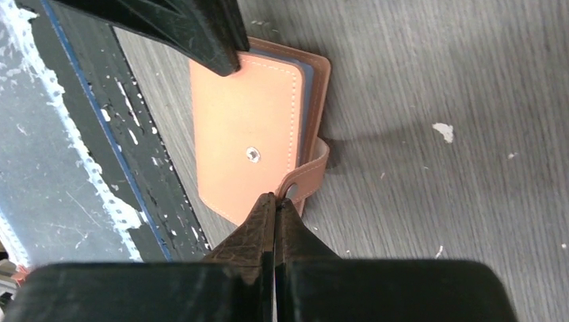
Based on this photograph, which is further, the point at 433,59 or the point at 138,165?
the point at 138,165

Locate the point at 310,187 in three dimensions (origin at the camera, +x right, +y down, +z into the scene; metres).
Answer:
(0.012, 0.013, 0.162)

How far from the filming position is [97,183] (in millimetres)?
331

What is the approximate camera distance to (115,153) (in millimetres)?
290

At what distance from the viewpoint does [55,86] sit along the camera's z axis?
0.298 meters

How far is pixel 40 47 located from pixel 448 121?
0.319m

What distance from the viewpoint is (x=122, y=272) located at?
0.034m

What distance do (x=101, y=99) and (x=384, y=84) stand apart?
0.749ft

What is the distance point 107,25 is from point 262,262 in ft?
0.754

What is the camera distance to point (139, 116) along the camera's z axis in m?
0.259

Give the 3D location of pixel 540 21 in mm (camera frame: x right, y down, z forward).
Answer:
(89, -48, 118)

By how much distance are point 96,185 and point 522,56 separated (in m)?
0.349

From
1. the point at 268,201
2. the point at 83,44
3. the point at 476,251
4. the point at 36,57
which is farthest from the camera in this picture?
the point at 36,57

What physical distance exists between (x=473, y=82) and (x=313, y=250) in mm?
100

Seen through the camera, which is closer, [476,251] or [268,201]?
[268,201]

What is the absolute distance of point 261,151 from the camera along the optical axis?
170 millimetres

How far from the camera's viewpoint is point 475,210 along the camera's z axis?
156 millimetres

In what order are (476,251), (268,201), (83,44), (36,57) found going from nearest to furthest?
1. (268,201)
2. (476,251)
3. (83,44)
4. (36,57)

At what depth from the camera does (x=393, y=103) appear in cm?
15.6

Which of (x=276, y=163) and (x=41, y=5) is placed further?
(x=41, y=5)

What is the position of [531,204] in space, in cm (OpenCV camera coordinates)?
(10.3, 1.8, 14.2)

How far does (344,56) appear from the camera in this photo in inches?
6.27

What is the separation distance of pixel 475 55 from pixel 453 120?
0.089 feet
